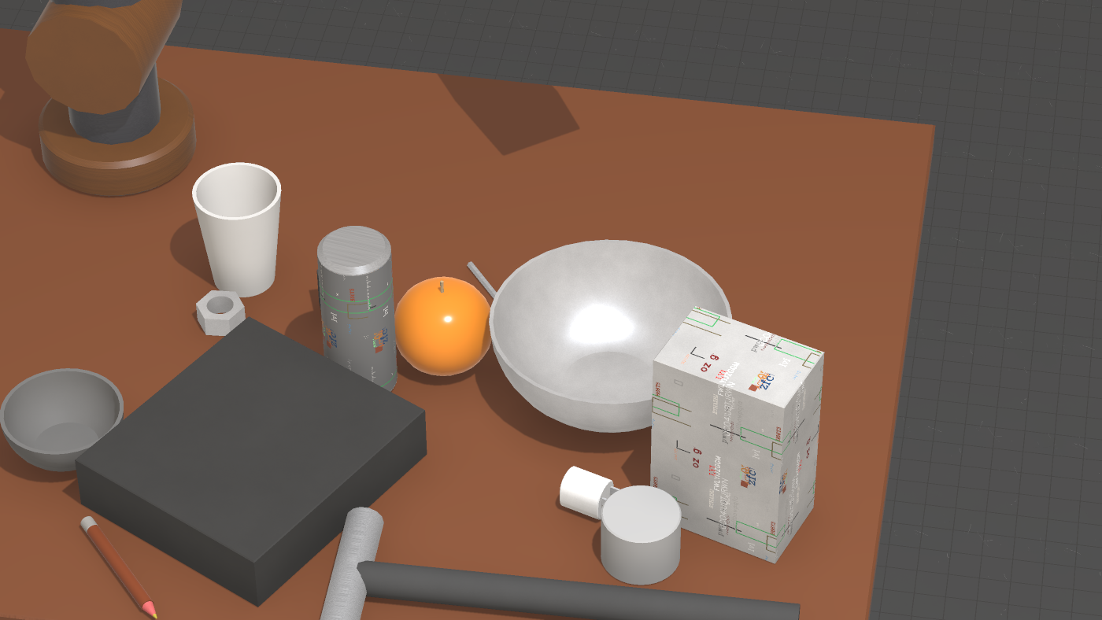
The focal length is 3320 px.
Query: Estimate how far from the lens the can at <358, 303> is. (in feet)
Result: 7.8 feet
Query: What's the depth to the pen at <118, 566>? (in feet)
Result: 7.6 feet
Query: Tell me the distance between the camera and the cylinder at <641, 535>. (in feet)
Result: 7.5 feet
